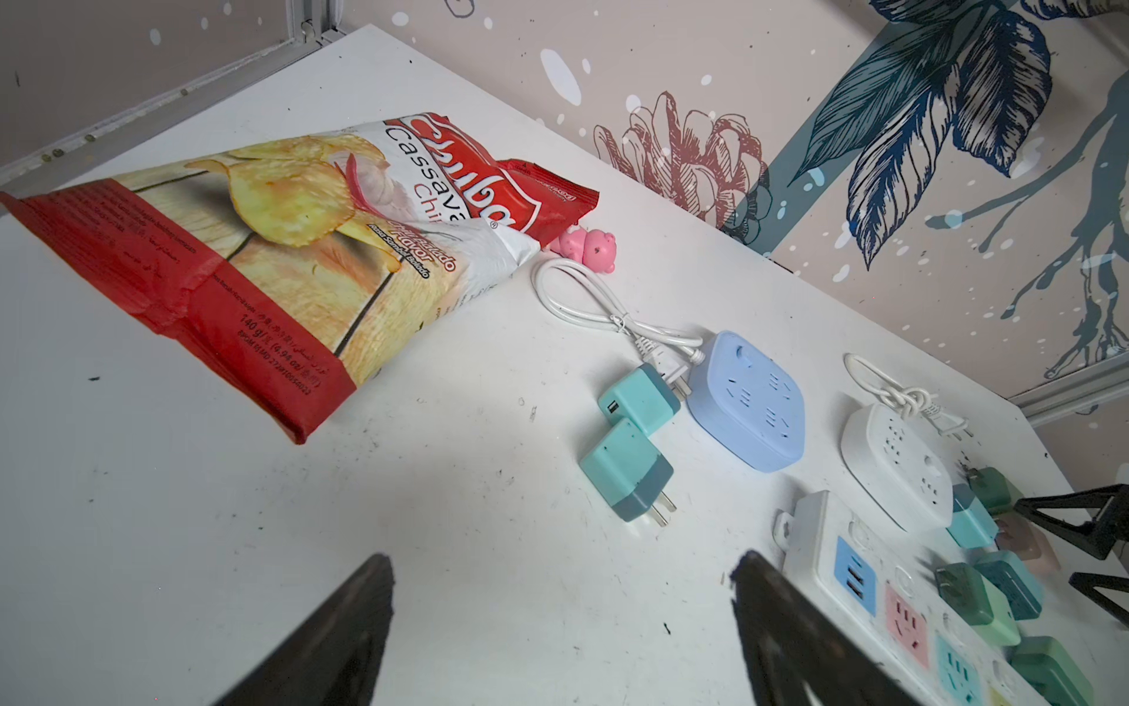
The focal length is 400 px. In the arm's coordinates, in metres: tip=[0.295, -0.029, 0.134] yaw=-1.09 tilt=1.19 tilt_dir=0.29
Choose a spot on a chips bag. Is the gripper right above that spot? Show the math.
Chips bag: pixel (287, 253)
Spot straight below the gripper: (442, 631)
Offset right in the image ≈ -0.109 m
Offset up in the image ≈ 0.130 m
Image right, in the arm's axes = (cos(yaw), sin(yaw)) = (cos(-1.09), sin(-1.09)) = (0.462, -0.887)
Image up, in the arm's axes = (-sin(yaw), cos(yaw)) = (0.887, 0.462)
Move = offset right × image right + offset up × image up = -0.109 × (0.462, -0.887) + 0.130 × (0.887, 0.462) = (0.065, 0.157) m
Target = tip + move = (0.295, -0.029) + (0.065, 0.157) = (0.360, 0.128) m
Length of the move = √(0.065² + 0.157²) = 0.170 m
Lined up (within 0.02 m)? 0.170 ≥ 0.02, so no
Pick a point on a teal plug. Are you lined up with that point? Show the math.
Teal plug: pixel (641, 400)
Spot straight below the gripper: (442, 631)
Offset right in the image ≈ 0.106 m
Offset up in the image ≈ 0.124 m
Image right, in the arm's axes = (cos(yaw), sin(yaw)) = (cos(-1.09), sin(-1.09)) = (0.462, -0.887)
Image up, in the arm's axes = (-sin(yaw), cos(yaw)) = (0.887, 0.462)
Move = offset right × image right + offset up × image up = 0.106 × (0.462, -0.887) + 0.124 × (0.887, 0.462) = (0.159, -0.037) m
Target = tip + move = (0.295, -0.029) + (0.159, -0.037) = (0.454, -0.066) m
Length of the move = √(0.159² + (-0.037)²) = 0.163 m
Lined up (within 0.02 m)? 0.163 ≥ 0.02, so no
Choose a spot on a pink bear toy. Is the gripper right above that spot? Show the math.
Pink bear toy: pixel (585, 246)
Spot straight below the gripper: (442, 631)
Offset right in the image ≈ 0.070 m
Offset up in the image ≈ 0.260 m
Image right, in the arm's axes = (cos(yaw), sin(yaw)) = (cos(-1.09), sin(-1.09)) = (0.462, -0.887)
Image up, in the arm's axes = (-sin(yaw), cos(yaw)) = (0.887, 0.462)
Move = offset right × image right + offset up × image up = 0.070 × (0.462, -0.887) + 0.260 × (0.887, 0.462) = (0.263, 0.058) m
Target = tip + move = (0.295, -0.029) + (0.263, 0.058) = (0.558, 0.029) m
Length of the move = √(0.263² + 0.058²) = 0.269 m
Lined up (within 0.02 m)? 0.269 ≥ 0.02, so no
